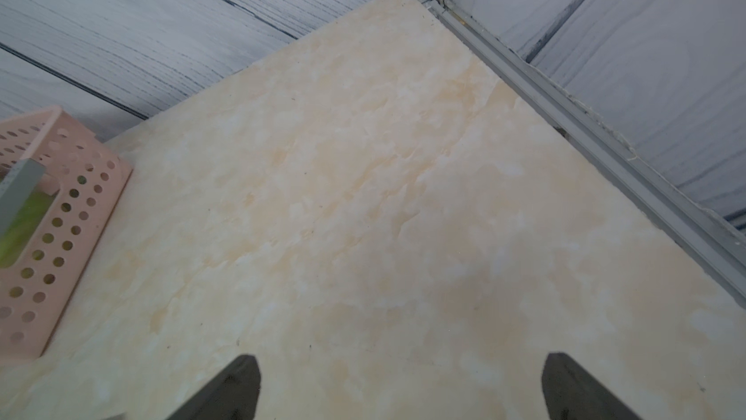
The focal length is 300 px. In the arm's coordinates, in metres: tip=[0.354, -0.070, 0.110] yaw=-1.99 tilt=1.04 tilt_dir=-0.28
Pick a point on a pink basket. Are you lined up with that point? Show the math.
Pink basket: at (48, 228)
Spot straight below the gripper: (440, 366)
Gap right in the image ~ -0.326 m
Gap up in the image ~ 0.092 m
Image right, in the arm's axes = (cos(yaw), sin(yaw)) = (cos(-1.99), sin(-1.99)) = (-0.407, -0.913)
Image up, in the arm's axes = (-sin(yaw), cos(yaw)) = (0.913, -0.407)
Move = gap right * image right + gap up * image up = -0.326 * (-0.407, -0.913) + 0.092 * (0.913, -0.407) = (0.217, 0.260) m
New position = tip + move = (0.354, -0.070) + (0.217, 0.260) = (0.571, 0.190) m
Length of the move = sqrt(0.217**2 + 0.260**2) = 0.339 m
Lined up (within 0.02 m)? 0.339 >= 0.02, so no
